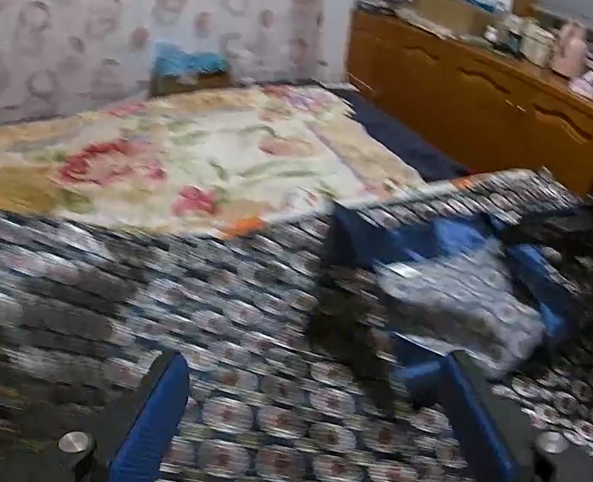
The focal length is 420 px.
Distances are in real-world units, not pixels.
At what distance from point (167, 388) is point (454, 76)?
1.719 metres

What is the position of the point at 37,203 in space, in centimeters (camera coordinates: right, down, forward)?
(-53.0, -8.1, 75.6)

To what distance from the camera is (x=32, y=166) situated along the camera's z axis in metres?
0.873

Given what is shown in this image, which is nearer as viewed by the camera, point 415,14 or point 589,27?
point 589,27

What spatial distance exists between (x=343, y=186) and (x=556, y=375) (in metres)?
0.688

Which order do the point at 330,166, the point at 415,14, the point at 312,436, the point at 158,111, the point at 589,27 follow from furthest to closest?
the point at 415,14
the point at 589,27
the point at 158,111
the point at 330,166
the point at 312,436

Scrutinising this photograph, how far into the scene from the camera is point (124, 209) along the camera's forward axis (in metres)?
0.761

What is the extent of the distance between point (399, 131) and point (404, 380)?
3.476 ft

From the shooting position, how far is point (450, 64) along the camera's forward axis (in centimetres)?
152.6

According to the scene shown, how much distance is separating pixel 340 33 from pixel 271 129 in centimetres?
124.7

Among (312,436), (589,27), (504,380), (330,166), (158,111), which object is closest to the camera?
(312,436)

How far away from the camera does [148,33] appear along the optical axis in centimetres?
164.1

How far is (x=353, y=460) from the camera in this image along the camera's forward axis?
177mm

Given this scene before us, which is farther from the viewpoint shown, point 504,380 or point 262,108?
point 262,108

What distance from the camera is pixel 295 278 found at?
271 millimetres

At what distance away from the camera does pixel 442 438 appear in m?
0.187

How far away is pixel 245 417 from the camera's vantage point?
18.9 cm

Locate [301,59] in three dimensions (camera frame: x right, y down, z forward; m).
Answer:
(0.022, -0.906, 2.000)

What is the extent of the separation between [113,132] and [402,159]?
75.0 cm

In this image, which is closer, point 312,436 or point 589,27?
point 312,436

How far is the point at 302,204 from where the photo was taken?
81.5 cm

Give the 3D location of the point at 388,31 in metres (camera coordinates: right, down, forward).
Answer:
(0.423, -0.993, 1.807)

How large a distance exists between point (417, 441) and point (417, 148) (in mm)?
997
